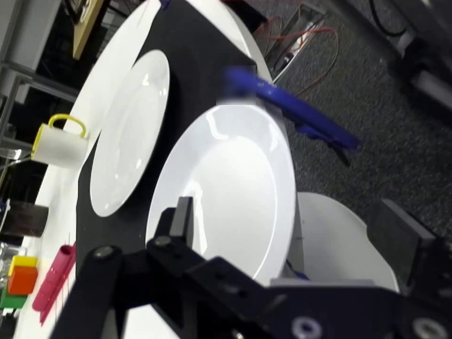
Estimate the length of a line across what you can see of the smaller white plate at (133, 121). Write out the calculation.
True span ≈ 24.1 cm
Edges: (101, 216), (156, 50)
Span in the image = √((156 − 101)² + (216 − 50)²) = 175 px
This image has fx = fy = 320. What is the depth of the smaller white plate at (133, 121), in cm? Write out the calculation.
Depth = focal length × true span / span in the image = 320 × 24.1 / 175 = 44.1 cm
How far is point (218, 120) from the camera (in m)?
0.29
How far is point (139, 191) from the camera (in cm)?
41.5
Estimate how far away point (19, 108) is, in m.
3.43
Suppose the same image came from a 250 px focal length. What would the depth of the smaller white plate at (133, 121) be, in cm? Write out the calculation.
Depth = focal length × true span / span in the image = 250 × 24.1 / 175 = 34.4 cm
